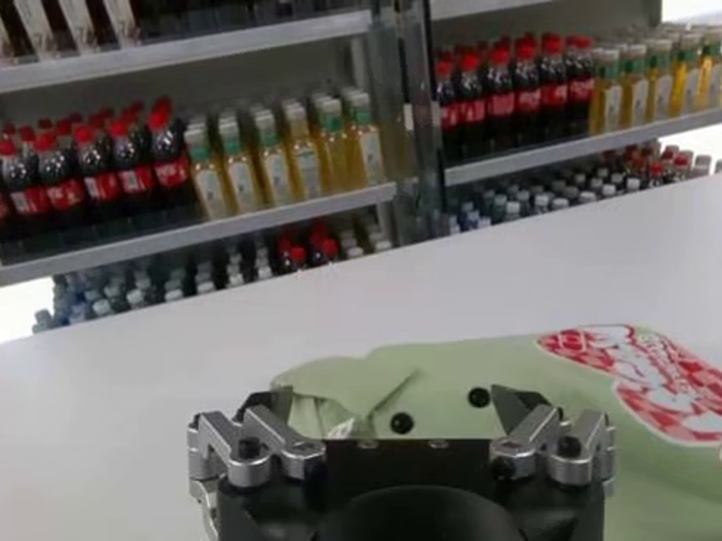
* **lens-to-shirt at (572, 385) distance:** 29.6 cm
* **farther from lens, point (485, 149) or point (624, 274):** point (485, 149)
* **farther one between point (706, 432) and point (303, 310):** point (303, 310)
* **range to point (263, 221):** 106.5 cm
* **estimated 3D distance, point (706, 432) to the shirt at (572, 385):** 7.0 cm
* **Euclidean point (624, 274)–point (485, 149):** 75.4 cm
